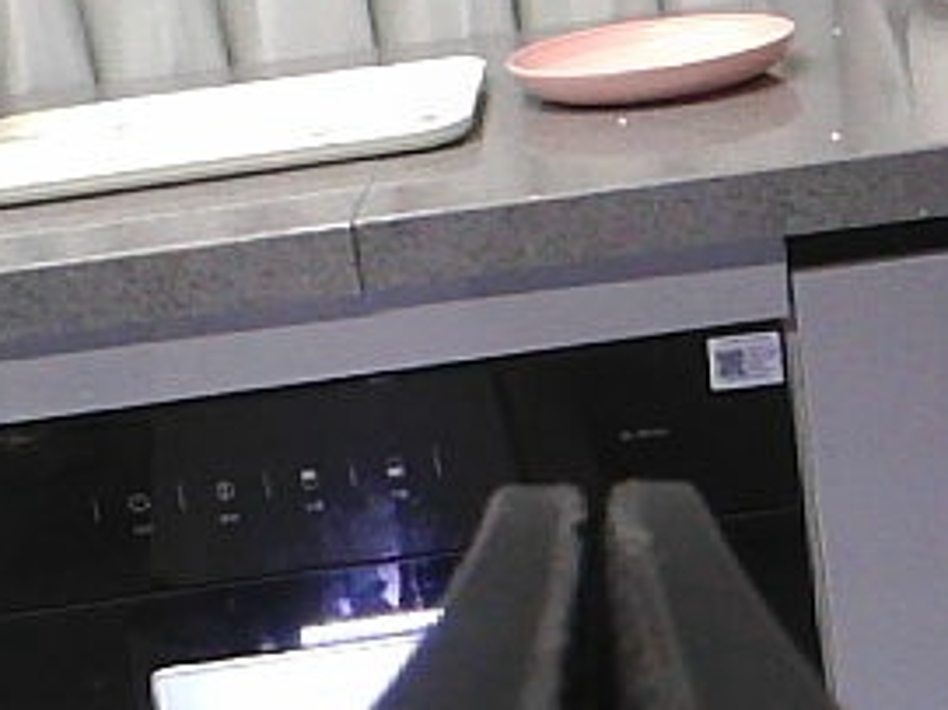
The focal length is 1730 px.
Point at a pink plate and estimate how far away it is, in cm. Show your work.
Location: (725, 57)
Endpoints: (520, 77), (787, 39)
Span in the image = √((787 - 520)² + (77 - 39)²) = 270 px
Real span ≈ 17.6 cm
Distance = focal length · real span / span in the image = 1730 · 17.6 / 270 = 112.8 cm
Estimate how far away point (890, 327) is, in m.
0.950
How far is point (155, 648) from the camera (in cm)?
99.0
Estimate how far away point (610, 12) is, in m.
1.544
